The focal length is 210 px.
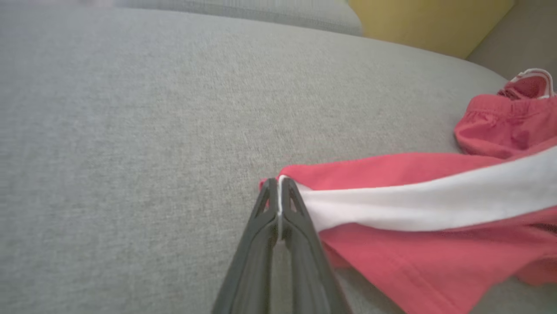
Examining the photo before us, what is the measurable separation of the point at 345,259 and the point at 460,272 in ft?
0.188

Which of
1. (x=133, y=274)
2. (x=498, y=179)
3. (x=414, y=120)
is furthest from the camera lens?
(x=414, y=120)

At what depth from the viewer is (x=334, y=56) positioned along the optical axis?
0.240 metres

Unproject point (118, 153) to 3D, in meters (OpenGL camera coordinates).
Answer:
(-0.087, 0.007, -0.114)

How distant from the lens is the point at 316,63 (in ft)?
0.720

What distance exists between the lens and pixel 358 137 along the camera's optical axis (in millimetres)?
164

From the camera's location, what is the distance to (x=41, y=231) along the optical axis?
8.7 cm

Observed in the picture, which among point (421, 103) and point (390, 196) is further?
point (421, 103)

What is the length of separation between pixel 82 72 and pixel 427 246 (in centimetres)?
24.2

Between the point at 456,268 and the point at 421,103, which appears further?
the point at 421,103

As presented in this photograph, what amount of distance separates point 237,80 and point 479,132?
0.212 meters

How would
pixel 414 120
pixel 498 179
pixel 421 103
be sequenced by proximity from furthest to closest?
pixel 421 103, pixel 414 120, pixel 498 179

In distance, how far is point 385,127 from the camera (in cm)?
17.9

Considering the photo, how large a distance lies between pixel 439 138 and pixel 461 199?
105 millimetres

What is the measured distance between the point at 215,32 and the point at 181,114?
0.442ft

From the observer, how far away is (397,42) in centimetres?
52.0

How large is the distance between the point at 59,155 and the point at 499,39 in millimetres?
897

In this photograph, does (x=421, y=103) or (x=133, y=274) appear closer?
(x=133, y=274)

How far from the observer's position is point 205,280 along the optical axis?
93mm

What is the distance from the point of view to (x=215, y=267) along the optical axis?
3.78 inches

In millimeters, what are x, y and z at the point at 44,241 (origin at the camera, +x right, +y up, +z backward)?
(-100, -32, -85)

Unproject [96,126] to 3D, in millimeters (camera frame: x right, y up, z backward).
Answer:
(-106, 23, -120)

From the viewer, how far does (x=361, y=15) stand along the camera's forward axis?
1.907ft
